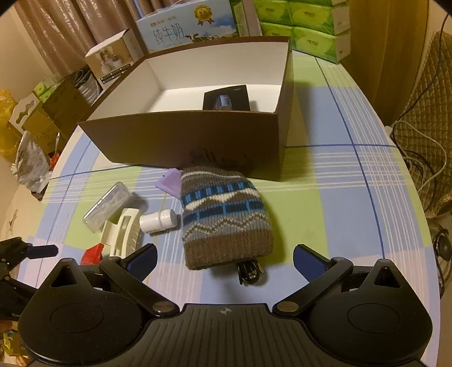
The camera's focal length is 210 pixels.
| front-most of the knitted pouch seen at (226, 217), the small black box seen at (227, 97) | the knitted pouch |
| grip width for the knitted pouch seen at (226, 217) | 9cm |
